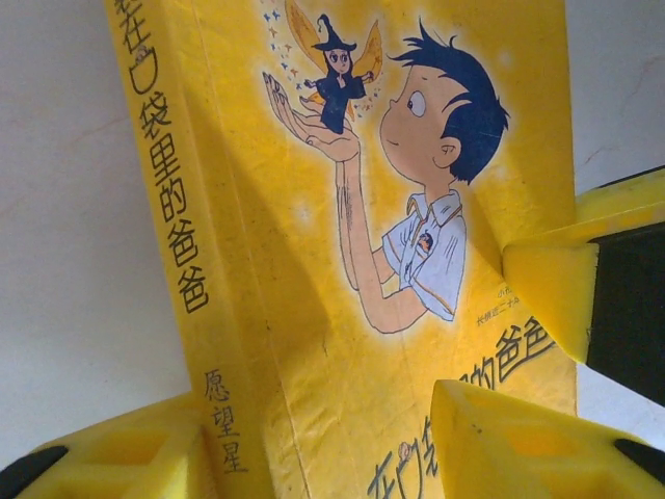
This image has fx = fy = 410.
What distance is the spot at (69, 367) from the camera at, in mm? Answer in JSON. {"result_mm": 103}
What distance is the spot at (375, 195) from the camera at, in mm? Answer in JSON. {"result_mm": 97}
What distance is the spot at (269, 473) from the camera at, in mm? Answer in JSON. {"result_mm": 72}
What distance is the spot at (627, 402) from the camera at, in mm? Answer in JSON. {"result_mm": 197}
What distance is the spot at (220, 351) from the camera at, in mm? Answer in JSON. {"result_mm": 69}
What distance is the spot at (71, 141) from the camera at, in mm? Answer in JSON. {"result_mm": 100}
